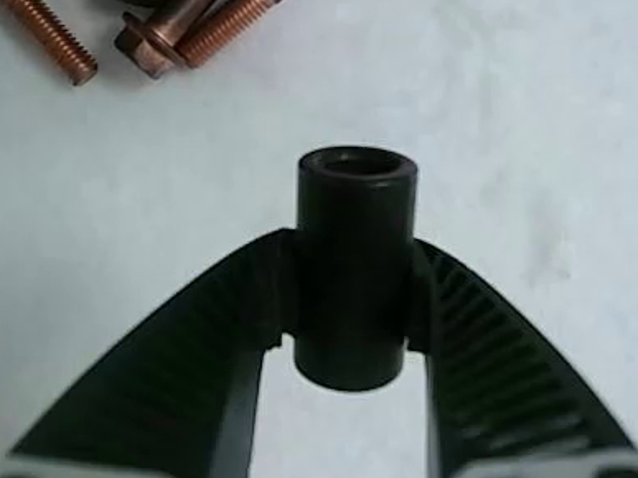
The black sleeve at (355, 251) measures 2 cm across.
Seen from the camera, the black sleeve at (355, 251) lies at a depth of 12 cm.
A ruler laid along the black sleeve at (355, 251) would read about 4 cm.
